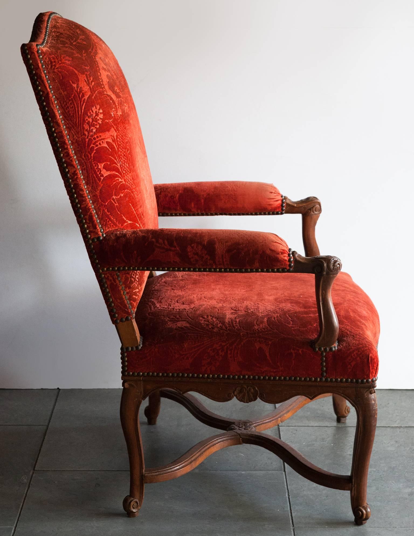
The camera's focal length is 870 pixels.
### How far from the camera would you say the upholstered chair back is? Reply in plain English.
Its depth is about 185 centimetres.

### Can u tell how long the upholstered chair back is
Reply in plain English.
Maybe 67 centimetres.

